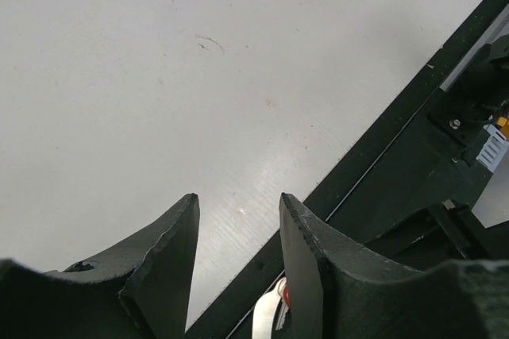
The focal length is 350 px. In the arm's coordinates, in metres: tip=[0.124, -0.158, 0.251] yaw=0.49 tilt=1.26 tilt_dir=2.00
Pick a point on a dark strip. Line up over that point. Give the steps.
Dark strip: at (218, 321)
Spot straight below the gripper: (205, 257)
Error right in the image ≈ 0.015 m
Error up in the image ≈ -0.063 m
Image right, in the arm's axes = (cos(yaw), sin(yaw)) = (cos(0.49), sin(0.49)) = (0.882, 0.471)
Image up, in the arm's axes = (-sin(yaw), cos(yaw)) = (-0.471, 0.882)
Move = error right · image right + error up · image up = 0.015 · (0.882, 0.471) + (-0.063) · (-0.471, 0.882) = (0.043, -0.049) m
New position = tip + move = (0.124, -0.158) + (0.043, -0.049) = (0.167, -0.207) m
Distance to move = √(0.043² + (-0.049)²) = 0.065 m
Lined up to begin with (within 0.02 m)? 0.065 ≥ 0.02, so no
